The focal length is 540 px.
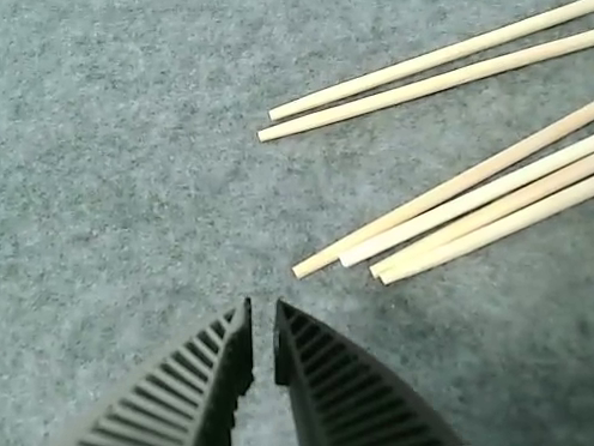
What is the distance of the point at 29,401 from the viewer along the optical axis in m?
0.18

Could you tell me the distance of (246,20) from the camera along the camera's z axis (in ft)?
0.78

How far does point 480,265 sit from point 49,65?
0.694 ft

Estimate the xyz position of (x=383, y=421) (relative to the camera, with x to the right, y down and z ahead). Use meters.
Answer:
(0.014, 0.032, 0.088)

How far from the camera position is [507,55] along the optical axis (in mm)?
196

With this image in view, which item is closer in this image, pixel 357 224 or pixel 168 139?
pixel 357 224

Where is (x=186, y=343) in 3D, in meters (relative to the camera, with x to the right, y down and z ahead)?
(-0.022, 0.024, 0.109)

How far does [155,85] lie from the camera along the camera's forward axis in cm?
23.3

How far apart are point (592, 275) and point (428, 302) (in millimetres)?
48

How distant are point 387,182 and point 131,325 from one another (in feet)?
0.33

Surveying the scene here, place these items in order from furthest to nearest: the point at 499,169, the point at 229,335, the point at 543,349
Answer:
the point at 499,169 → the point at 543,349 → the point at 229,335

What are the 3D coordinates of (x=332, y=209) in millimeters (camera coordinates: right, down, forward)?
(12, -5, 188)

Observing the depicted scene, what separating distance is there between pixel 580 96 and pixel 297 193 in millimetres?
103

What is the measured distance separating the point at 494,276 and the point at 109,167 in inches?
5.96

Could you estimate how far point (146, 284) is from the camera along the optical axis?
0.19 m

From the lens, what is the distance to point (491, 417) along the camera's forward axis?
0.493ft

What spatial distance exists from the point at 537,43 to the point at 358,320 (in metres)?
0.12

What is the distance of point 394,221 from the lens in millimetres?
178

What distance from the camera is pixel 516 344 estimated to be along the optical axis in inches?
6.17

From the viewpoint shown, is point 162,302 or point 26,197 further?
point 26,197

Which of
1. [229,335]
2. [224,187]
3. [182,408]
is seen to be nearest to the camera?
[182,408]

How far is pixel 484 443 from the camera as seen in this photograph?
148 millimetres
